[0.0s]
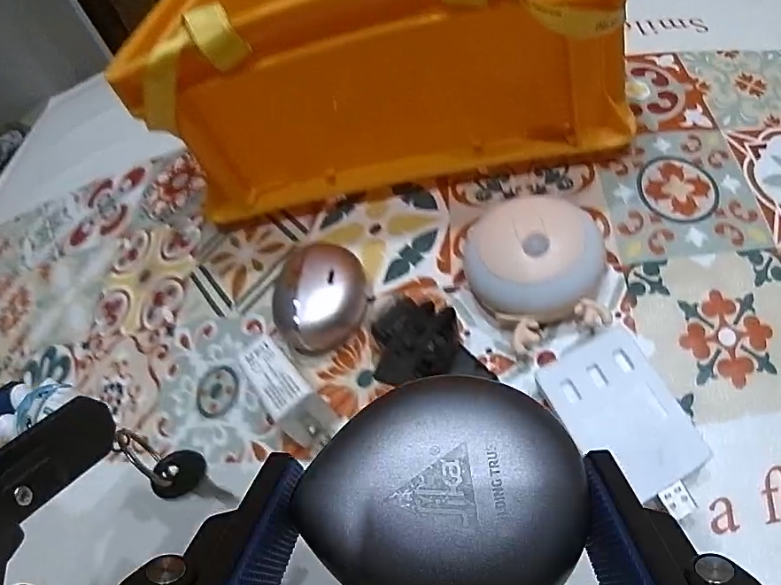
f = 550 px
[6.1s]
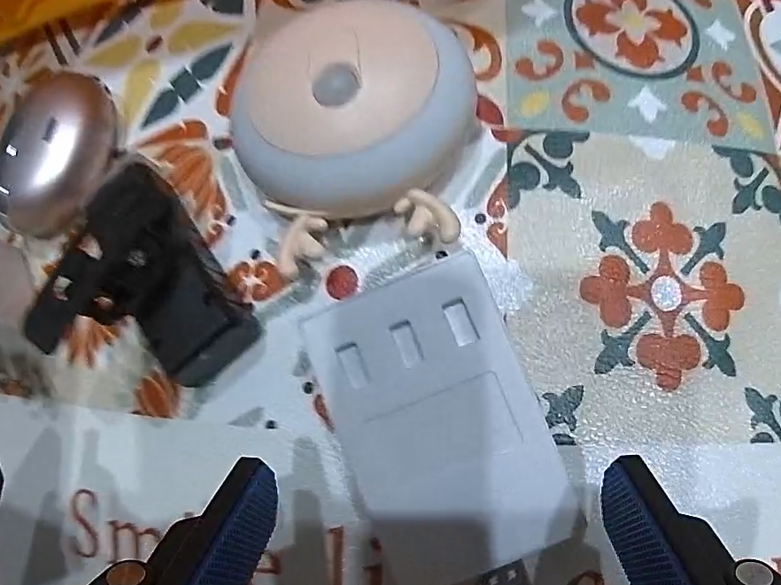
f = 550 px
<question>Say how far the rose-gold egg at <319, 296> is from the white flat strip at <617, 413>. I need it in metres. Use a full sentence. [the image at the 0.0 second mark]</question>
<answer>The actual distance between the rose-gold egg at <319, 296> and the white flat strip at <617, 413> is close to 0.156 m.</answer>
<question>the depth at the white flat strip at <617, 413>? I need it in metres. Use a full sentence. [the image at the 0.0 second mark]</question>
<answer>The camera sees the white flat strip at <617, 413> at a depth of 0.221 m.</answer>
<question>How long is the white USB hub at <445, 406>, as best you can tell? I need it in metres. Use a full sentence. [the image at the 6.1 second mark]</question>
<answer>A ruler laid along the white USB hub at <445, 406> would read about 0.074 m.</answer>
